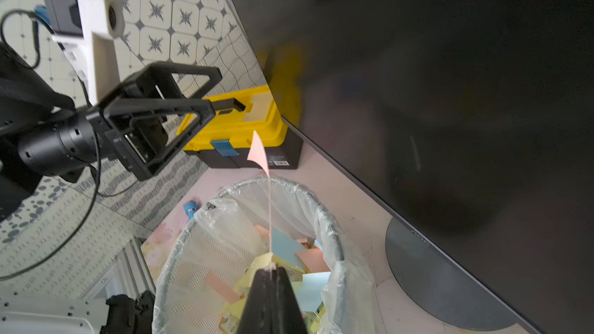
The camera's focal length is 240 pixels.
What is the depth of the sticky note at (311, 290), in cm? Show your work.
True size: about 5.3 cm
Opposite edges: (310, 273), (313, 311)
Apparent size = sqrt((313 - 310)^2 + (311 - 273)^2) = 38 px
Distance from the camera = focal length * true size / apparent size = 240 * 5.3 / 38 = 33.5 cm
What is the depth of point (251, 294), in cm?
7.7
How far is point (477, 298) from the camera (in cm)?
35.9
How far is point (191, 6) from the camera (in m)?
0.704
